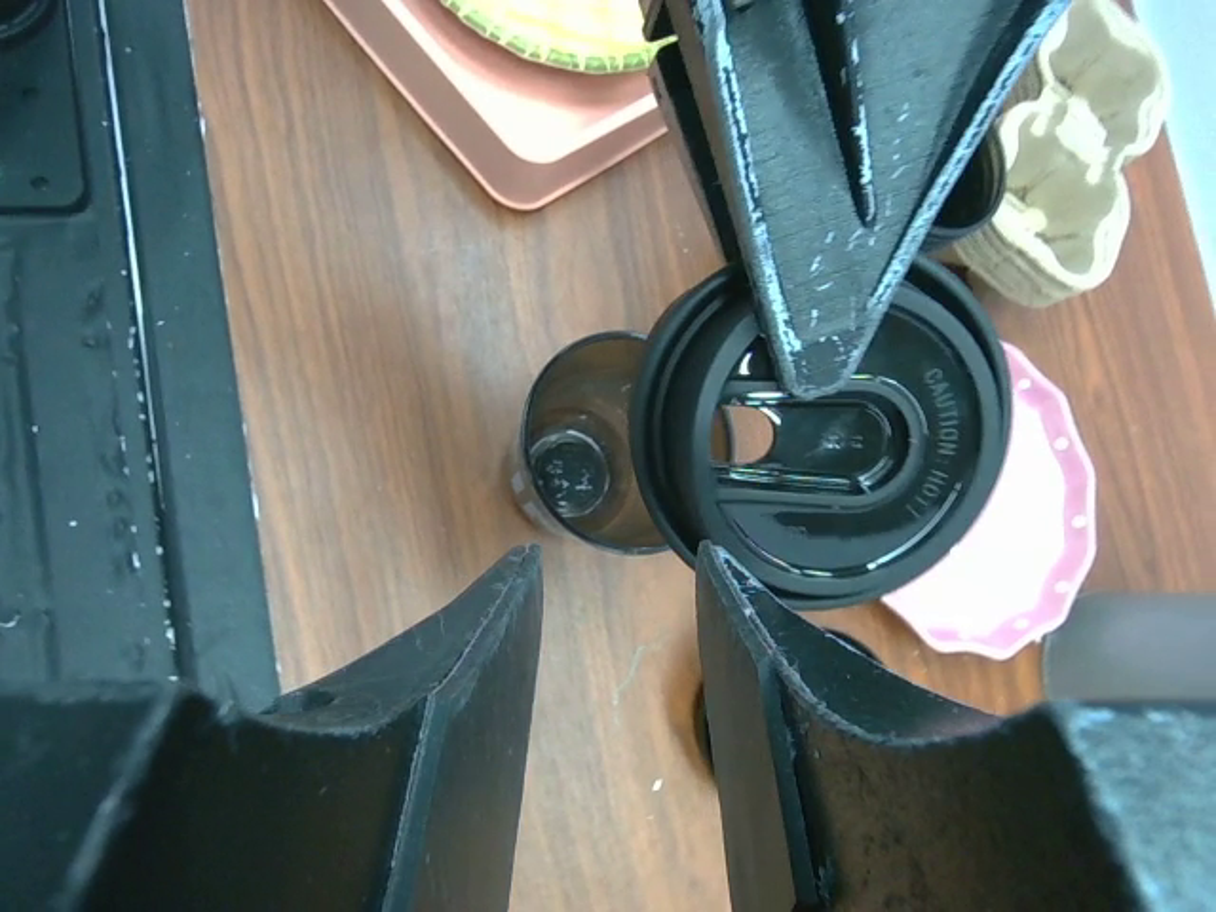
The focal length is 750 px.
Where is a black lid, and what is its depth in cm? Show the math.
Position in the image: (880, 470)
Opposite edges: (631, 444), (1007, 429)
Size in the image = sqrt((1007 - 631)^2 + (444 - 429)^2) = 376 px
Real size ≈ 8.4 cm
Distance = focal length * real size / size in the image = 750 * 8.4 / 376 = 16.8 cm
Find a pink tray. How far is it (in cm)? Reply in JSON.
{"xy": [1002, 589], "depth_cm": 45.3}
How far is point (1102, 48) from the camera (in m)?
0.49
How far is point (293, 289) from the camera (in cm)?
34.7
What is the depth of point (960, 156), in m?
0.14
